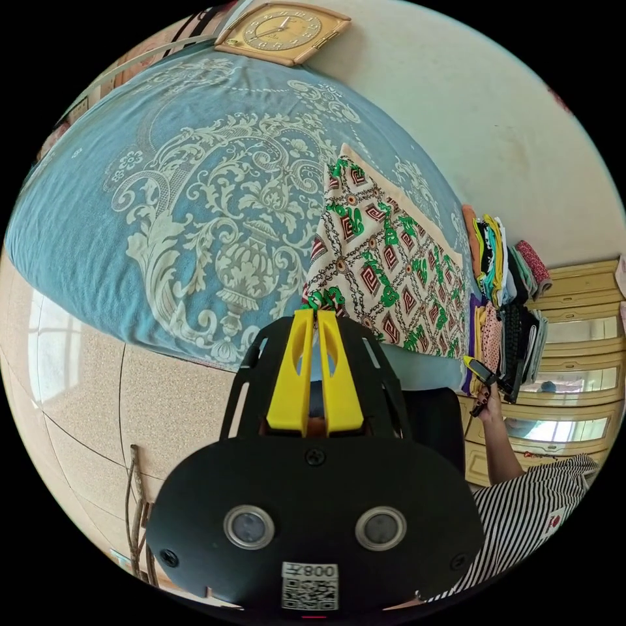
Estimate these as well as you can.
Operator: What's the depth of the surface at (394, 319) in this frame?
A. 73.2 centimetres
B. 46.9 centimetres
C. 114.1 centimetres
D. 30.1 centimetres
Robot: D.
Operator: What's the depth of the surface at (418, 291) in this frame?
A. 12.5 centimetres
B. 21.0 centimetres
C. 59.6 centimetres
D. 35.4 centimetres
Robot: D.
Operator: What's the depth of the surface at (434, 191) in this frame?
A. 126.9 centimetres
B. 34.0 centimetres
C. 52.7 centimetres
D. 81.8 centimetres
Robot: C.
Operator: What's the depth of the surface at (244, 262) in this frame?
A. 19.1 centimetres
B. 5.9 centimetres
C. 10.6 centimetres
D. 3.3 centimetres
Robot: A.
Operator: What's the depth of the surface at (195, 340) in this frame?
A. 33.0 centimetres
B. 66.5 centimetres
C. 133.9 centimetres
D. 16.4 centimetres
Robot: D.
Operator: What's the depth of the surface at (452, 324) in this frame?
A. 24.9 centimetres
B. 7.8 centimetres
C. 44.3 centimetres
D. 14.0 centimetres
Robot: C.
